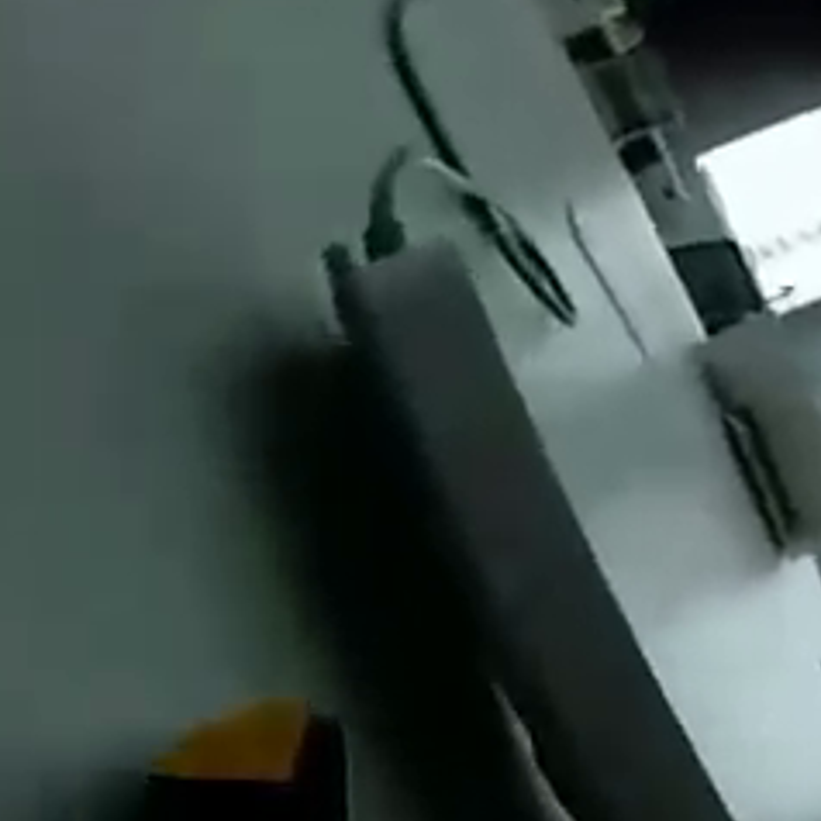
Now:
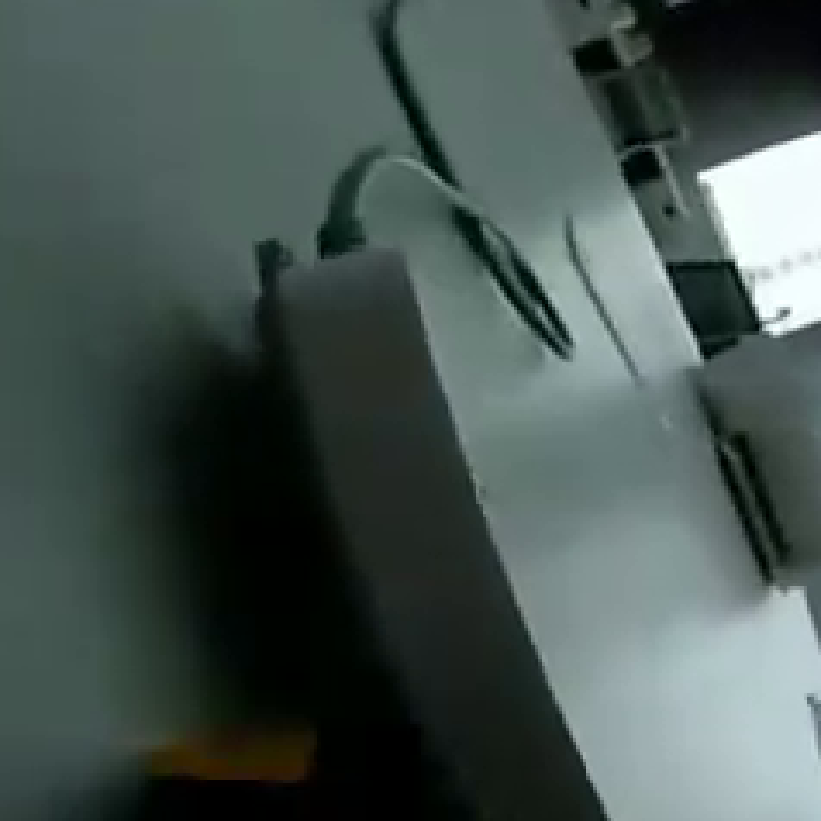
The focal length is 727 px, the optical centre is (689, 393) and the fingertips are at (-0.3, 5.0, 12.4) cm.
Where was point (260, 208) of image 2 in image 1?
[303, 208]
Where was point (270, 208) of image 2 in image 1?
[309, 206]
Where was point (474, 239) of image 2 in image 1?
[484, 222]
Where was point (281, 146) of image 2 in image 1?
[315, 151]
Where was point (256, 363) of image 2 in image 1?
[337, 362]
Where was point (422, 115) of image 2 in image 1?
[430, 108]
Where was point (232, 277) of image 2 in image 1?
[293, 278]
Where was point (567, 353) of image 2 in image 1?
[575, 329]
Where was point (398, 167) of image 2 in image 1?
[416, 163]
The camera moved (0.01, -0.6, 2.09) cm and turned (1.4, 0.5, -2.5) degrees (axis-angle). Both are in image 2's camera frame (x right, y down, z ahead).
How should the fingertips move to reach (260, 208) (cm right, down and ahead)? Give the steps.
Same point in image 1: (303, 208)
Lens distortion: too large to triangulate
Estimated depth: about 15.6 cm
Right of the camera: about -10.8 cm
Down from the camera: about -4.7 cm
Offset = (right, down, depth) - fingertips = (-10.8, -4.7, 15.6) - (-0.3, 5.0, 12.4) = (-10.5, -9.7, 3.2) cm
Is that point where the fingertips would close? no
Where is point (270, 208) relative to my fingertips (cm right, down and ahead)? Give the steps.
Same point in image 1: (309, 206)
Lens distortion: too large to triangulate
Estimated depth: about 16.2 cm
Right of the camera: about -10.9 cm
Down from the camera: about -4.8 cm
Offset = (right, down, depth) - fingertips = (-10.9, -4.8, 16.2) - (-0.3, 5.0, 12.4) = (-10.6, -9.8, 3.8) cm
Is that point where the fingertips would close? no
